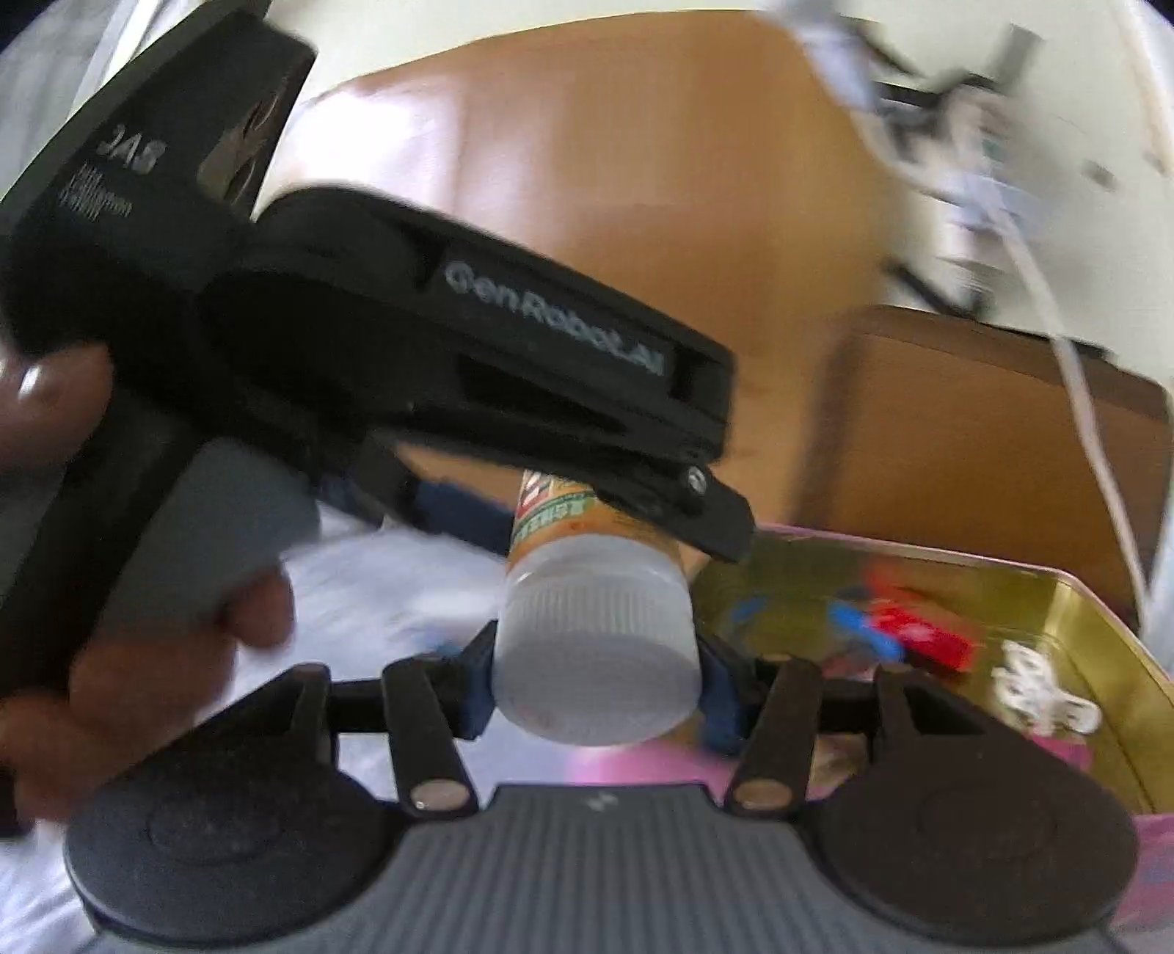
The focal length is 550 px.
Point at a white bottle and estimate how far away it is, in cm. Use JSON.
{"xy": [596, 643], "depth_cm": 10.2}
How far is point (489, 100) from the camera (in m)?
0.42
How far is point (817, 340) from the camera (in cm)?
37.9
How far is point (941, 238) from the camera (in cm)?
32.2
